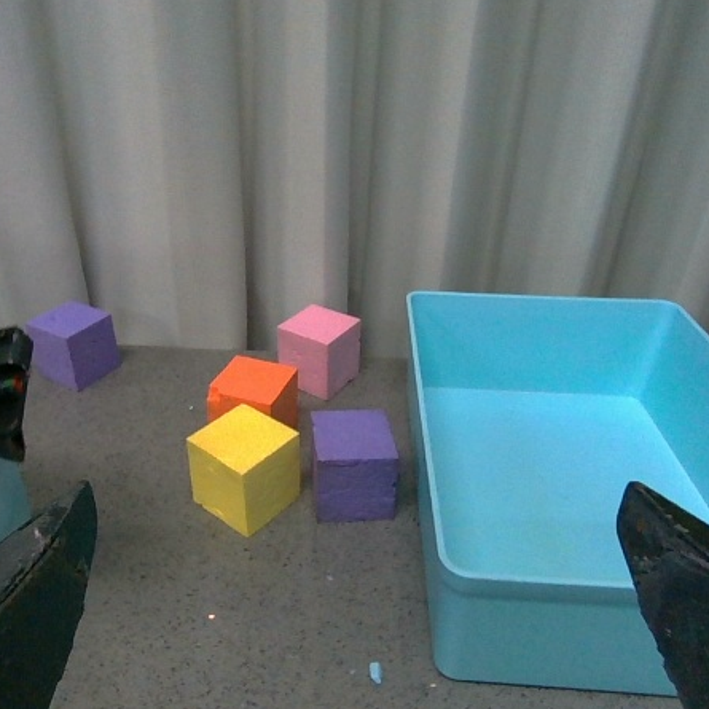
(1) Looking at the image, is the orange cube at <262, 384> situated on the gripper's left or right?
Solution: Left
(2) Is the yellow cube at <244, 456> positioned to the left or right of the gripper in this frame?
Solution: Left
